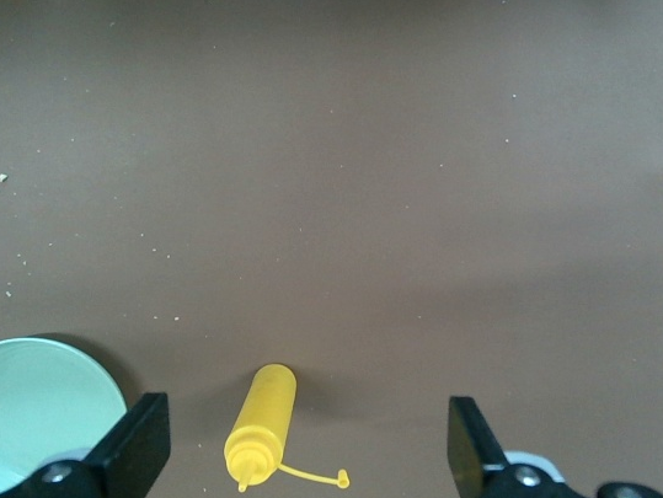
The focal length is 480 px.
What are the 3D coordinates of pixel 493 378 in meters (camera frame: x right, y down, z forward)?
(0.180, 0.143, 0.524)

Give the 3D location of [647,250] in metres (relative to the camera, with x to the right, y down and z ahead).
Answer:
(0.342, 0.001, 0.501)

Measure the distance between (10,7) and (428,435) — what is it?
0.62 m

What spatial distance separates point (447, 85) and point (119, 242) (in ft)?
1.24

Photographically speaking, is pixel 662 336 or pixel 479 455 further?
pixel 662 336

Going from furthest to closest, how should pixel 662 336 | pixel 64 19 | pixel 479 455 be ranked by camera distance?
pixel 662 336 > pixel 64 19 > pixel 479 455

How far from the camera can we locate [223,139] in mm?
486

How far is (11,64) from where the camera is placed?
47.7cm

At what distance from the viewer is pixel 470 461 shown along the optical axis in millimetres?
122

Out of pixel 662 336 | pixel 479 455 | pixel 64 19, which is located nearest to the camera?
pixel 479 455

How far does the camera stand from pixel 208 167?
49.1cm

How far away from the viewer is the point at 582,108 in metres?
0.48

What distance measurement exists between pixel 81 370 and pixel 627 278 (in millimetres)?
599

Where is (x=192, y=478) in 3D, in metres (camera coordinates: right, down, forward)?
(-0.157, 0.260, 0.548)

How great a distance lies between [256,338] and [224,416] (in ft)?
0.32

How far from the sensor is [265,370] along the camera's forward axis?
1.681ft

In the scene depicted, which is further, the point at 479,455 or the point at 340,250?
the point at 340,250

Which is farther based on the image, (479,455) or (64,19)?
(64,19)

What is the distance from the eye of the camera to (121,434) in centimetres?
12.6

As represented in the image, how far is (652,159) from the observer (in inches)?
19.11

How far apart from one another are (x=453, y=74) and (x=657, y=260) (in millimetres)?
299

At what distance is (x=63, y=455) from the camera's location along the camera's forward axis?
54.0 cm

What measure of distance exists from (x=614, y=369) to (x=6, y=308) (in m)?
0.67
